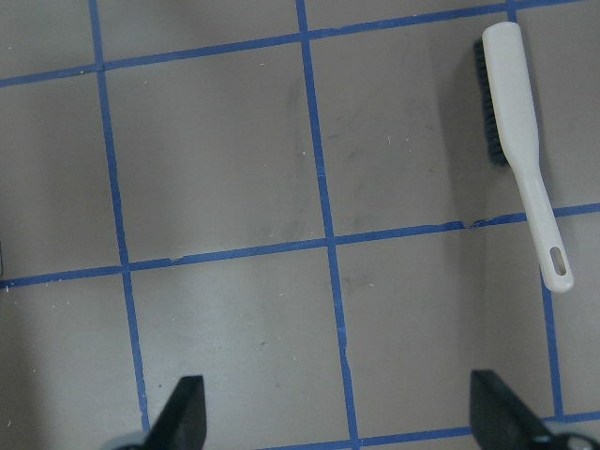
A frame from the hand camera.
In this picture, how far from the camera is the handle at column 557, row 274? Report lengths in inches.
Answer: 16.1 inches.
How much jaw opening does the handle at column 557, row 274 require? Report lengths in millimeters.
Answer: 24 millimeters.
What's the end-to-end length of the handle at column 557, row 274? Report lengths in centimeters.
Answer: 12.1 centimeters.
